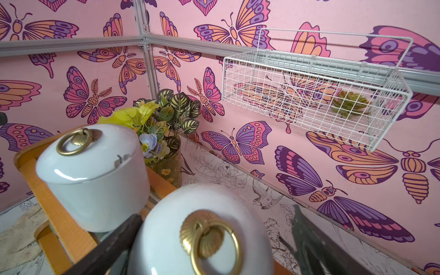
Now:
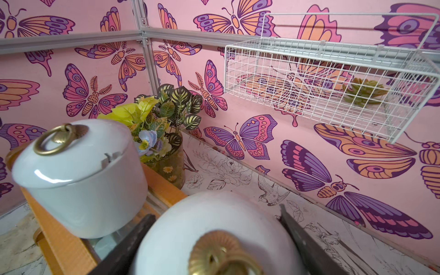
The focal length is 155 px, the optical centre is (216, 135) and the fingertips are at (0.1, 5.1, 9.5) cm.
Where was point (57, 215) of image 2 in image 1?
[70, 208]
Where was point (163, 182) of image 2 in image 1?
[164, 182]
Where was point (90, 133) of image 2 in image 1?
[104, 137]
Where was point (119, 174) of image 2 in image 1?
[128, 174]
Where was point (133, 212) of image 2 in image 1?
[136, 210]
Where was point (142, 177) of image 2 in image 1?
[146, 177]
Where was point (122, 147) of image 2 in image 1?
[131, 150]
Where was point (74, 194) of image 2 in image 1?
[87, 191]
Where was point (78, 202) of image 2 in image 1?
[91, 198]
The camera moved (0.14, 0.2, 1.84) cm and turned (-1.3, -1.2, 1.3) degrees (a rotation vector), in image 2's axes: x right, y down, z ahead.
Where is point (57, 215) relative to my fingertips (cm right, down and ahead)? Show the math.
Same point in image 1: (70, 208)
Lens distortion: small
With the camera's turn undone = (70, 208) rotated by (1.3, 1.2, -1.3) degrees = (79, 206)
Shift in x = 79 - 57 = 22 px
Pixels from centre = 79 - 216 = -137 px
Depth = (focal length × move right - pixels from centre × move ahead) / shift = (155 × 0.14 - (-137) × 1.84) / 22 = (21.7 - (-252.08)) / 22 = 273.78 / 22 = 12.4 cm
Right of the camera ≈ -12.8 cm
Down from the camera ≈ 6.1 cm
Offset = (right, down, depth) - fingertips = (-12.8, 6.1, 12.4) - (0.1, 5.1, 9.5) = (-12.9, 1.0, 2.9) cm
Between the fingers? no
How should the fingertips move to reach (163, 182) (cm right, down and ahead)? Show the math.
Same point in image 1: (164, 182)
Lens distortion: small
With the camera's turn undone = (164, 182) rotated by (1.3, 1.2, -1.3) degrees = (169, 179)
Shift in x = 169 - 163 = 6 px, too small to triangulate
Depth by eye ≈ 19.1 cm
Right of the camera ≈ -6.4 cm
Down from the camera ≈ 5.4 cm
Offset = (right, down, depth) - fingertips = (-6.4, 5.4, 19.1) - (0.1, 5.1, 9.5) = (-6.5, 0.3, 9.6) cm
Between the fingers? no
